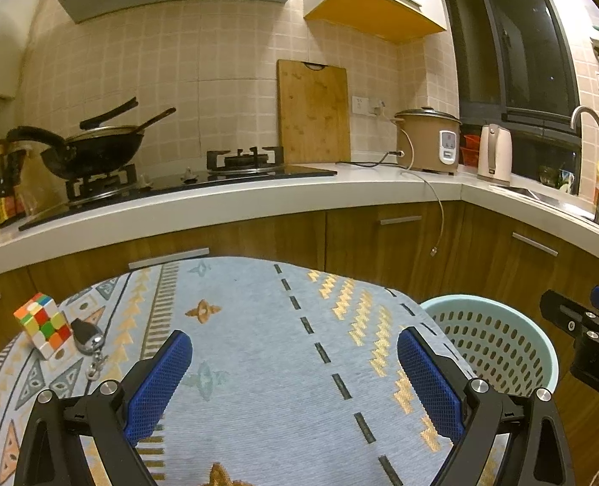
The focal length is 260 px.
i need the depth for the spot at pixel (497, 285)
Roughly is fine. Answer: Approximately 0.56 m.
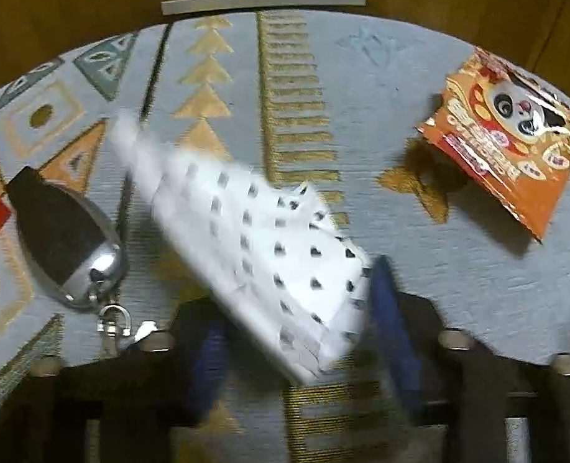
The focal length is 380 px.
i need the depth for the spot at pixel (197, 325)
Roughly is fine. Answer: Approximately 0.09 m.
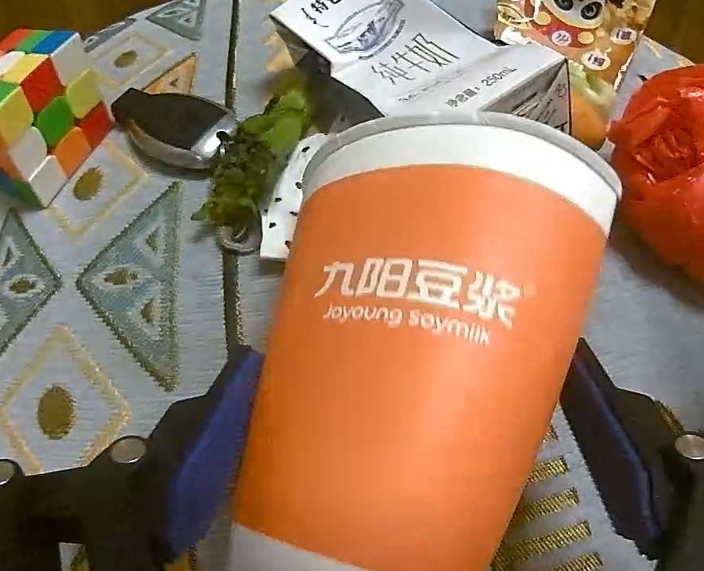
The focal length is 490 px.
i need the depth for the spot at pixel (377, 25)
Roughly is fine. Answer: Approximately 0.18 m.
